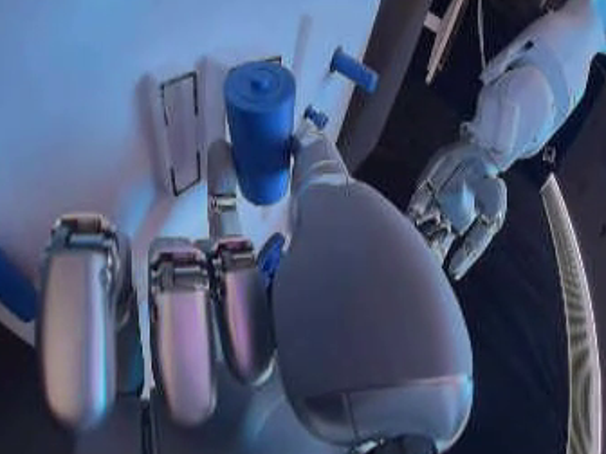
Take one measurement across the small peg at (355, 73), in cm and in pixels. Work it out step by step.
Actual size ≈ 4.5 cm
Edges: (332, 58), (376, 86)
Apparent size = √((376 − 332)² + (86 − 58)²) = 52 px
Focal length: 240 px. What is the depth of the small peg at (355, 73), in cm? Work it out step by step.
Distance from the camera = focal length × actual size ÷ apparent size = 240 × 4.5 ÷ 52 = 20.8 cm
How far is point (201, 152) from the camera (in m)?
0.14
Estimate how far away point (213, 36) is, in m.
0.11
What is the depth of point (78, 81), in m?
0.07
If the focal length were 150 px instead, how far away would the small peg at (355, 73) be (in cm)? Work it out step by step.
Distance from the camera = focal length × actual size ÷ apparent size = 150 × 4.5 ÷ 52 = 13.0 cm
